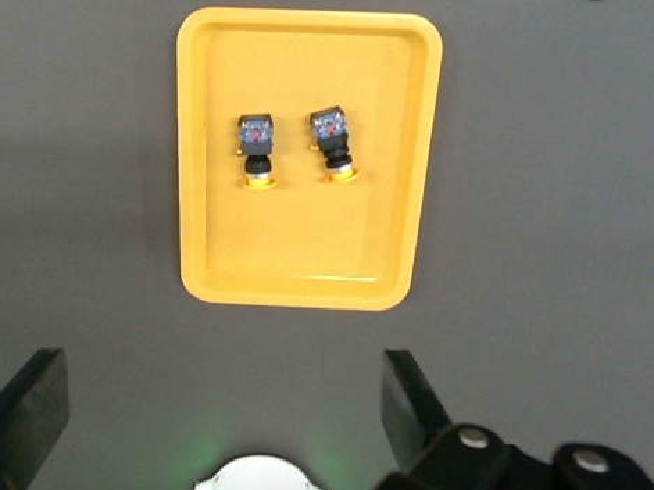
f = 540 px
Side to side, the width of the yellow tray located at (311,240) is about 0.267 meters.
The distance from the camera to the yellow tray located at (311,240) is 0.639 meters.
